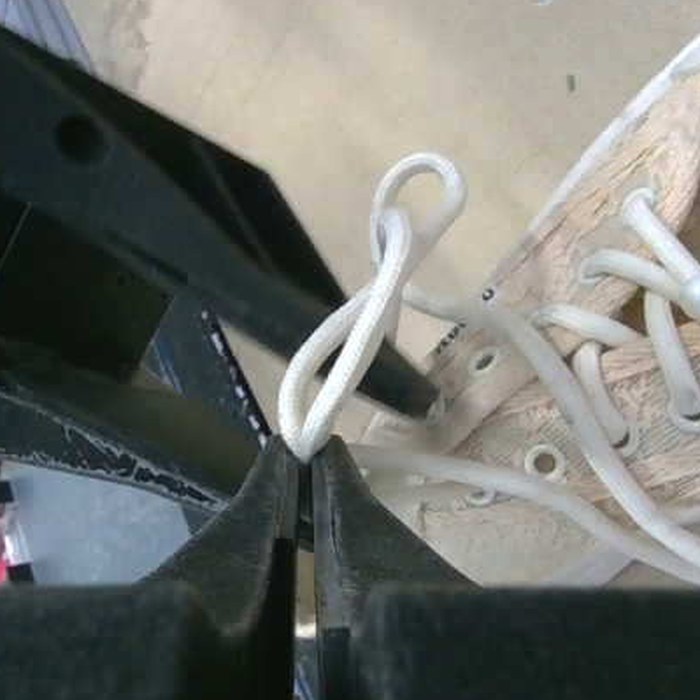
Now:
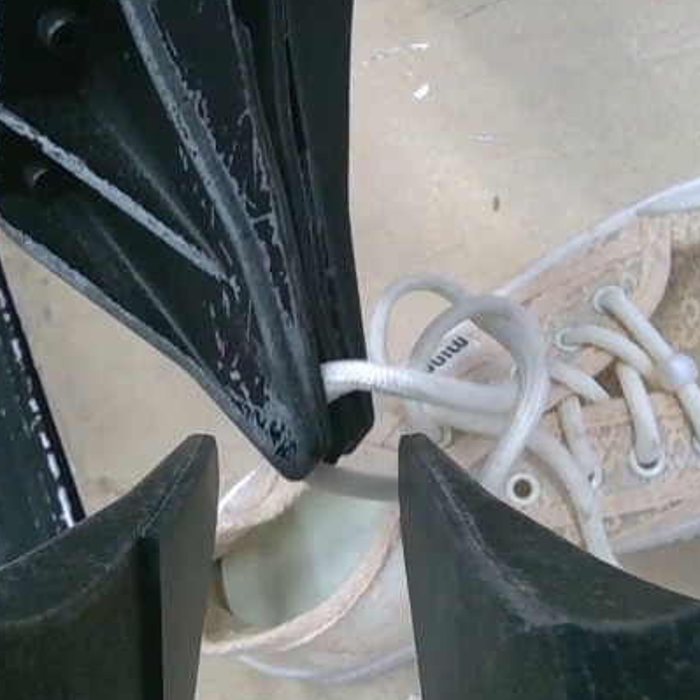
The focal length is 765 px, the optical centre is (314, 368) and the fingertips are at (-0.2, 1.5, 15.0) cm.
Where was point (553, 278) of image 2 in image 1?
[582, 190]
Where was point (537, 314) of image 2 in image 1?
[561, 244]
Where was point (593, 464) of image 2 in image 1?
[624, 423]
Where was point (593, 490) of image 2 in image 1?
[626, 456]
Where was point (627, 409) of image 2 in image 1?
[653, 352]
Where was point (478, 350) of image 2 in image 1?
[500, 300]
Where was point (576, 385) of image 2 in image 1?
[585, 330]
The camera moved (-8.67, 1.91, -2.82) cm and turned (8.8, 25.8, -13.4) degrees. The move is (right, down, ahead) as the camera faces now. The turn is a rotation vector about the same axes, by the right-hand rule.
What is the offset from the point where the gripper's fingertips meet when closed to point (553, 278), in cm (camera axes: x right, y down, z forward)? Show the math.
In image 1: (582, 190)
Lens distortion: small
Without the rotation = (582, 190) rotated by (-8.8, -25.8, 13.4) degrees = (245, 341)
Shift in x = 245 - 553 = -308 px
Pixels from centre = 245 - 314 = -69 px
Depth = (focal length * move right - pixels from centre * move ahead) / shift = (765 * (-8.67) - (-69) * (-2.82)) / (-308) = (-6632.55 - 194.58) / (-308) = -6827.13 / (-308) = 22.2 cm
Right of the camera = (x - centre x) * depth / focal length = (553 - 314) * 22.2 / 765 = 6.9 cm
Down from the camera = (y - centre y) * depth / focal length = (278 - 368) * 22.2 / 765 = -2.6 cm
Offset = (right, down, depth) - fingertips = (6.9, -2.6, 22.2) - (-0.2, 1.5, 15.0) = (7.1, -4.1, 7.2) cm
Between the fingers? no
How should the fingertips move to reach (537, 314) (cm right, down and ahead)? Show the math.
In image 1: (561, 244)
Lens distortion: small
Without the rotation = (561, 244) rotated by (-8.8, -25.8, 13.4) degrees = (217, 384)
Shift in x = 217 - 537 = -320 px
Pixels from centre = 217 - 314 = -97 px
Depth = (focal length * move right - pixels from centre * move ahead) / shift = (765 * (-8.67) - (-97) * (-2.82)) / (-320) = (-6632.55 - 273.54) / (-320) = -6906.09 / (-320) = 21.6 cm
Right of the camera = (x - centre x) * depth / focal length = (537 - 314) * 21.6 / 765 = 6.3 cm
Down from the camera = (y - centre y) * depth / focal length = (314 - 368) * 21.6 / 765 = -1.5 cm
Offset = (right, down, depth) - fingertips = (6.3, -1.5, 21.6) - (-0.2, 1.5, 15.0) = (6.5, -3.0, 6.6) cm
Between the fingers? no
